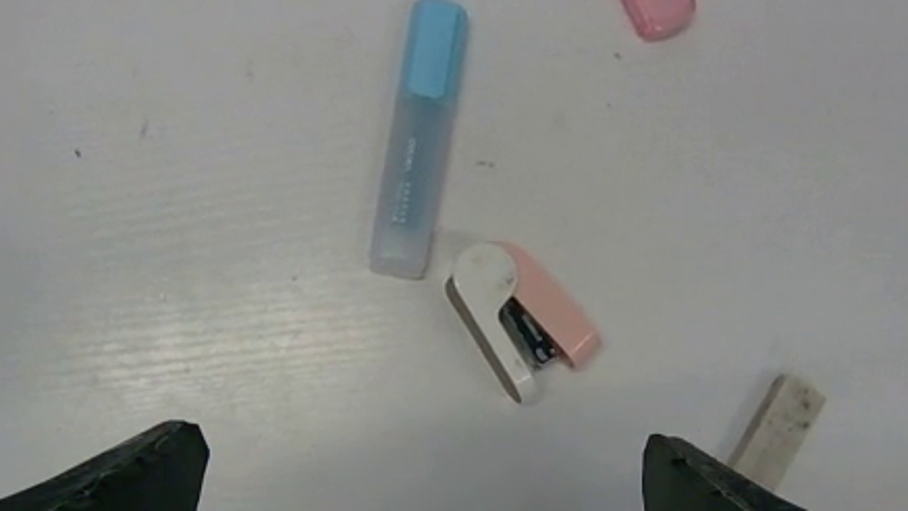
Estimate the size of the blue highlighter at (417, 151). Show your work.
Real size ≈ 11.5 cm
Endpoints: (396, 277), (443, 1)
Size in pixels = √((443 - 396)² + (277 - 1)²) = 280 px
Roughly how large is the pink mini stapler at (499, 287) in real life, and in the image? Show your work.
Real size ≈ 5.5 cm
Endpoints: (472, 248), (551, 360)
Size in pixels = √((551 - 472)² + (360 - 248)²) = 137 px
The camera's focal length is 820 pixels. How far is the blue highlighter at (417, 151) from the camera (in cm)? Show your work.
Depth = focal length × real size / size in pixels = 820 × 11.5 / 280 = 33.7 cm
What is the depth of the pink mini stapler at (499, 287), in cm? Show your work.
Depth = focal length × real size / size in pixels = 820 × 5.5 / 137 = 32.9 cm
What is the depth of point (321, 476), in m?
0.34
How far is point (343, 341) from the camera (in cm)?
33.9
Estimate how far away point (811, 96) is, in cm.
36.6
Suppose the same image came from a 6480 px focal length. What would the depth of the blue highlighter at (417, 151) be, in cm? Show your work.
Depth = focal length × real size / size in pixels = 6480 × 11.5 / 280 = 266.1 cm
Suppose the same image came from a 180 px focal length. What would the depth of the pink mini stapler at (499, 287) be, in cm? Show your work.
Depth = focal length × real size / size in pixels = 180 × 5.5 / 137 = 7.2 cm
